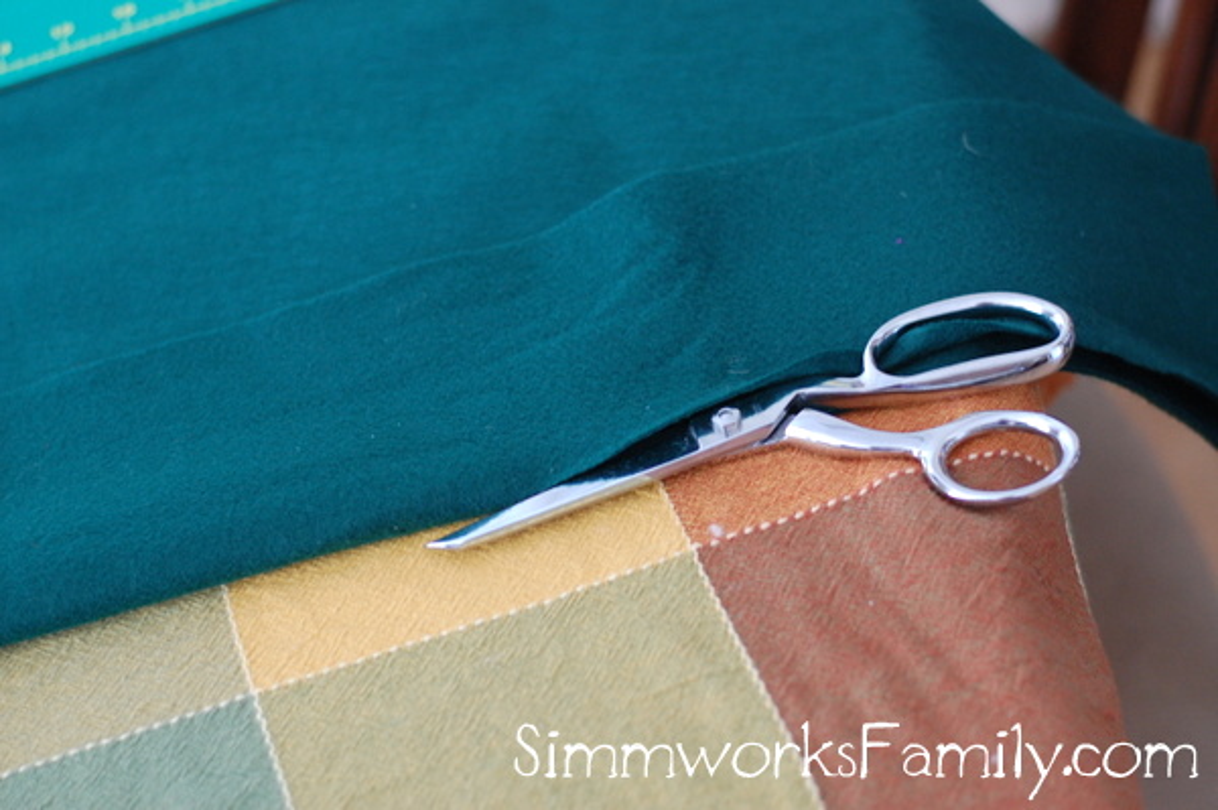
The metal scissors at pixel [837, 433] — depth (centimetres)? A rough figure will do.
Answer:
The depth is 57 cm.
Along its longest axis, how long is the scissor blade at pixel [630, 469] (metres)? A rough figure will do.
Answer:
About 0.12 m, I think.
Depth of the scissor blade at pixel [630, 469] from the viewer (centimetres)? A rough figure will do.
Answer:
That's 58 cm.
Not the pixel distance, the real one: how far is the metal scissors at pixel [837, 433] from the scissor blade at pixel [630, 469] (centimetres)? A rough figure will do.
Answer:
Close to 6 cm.
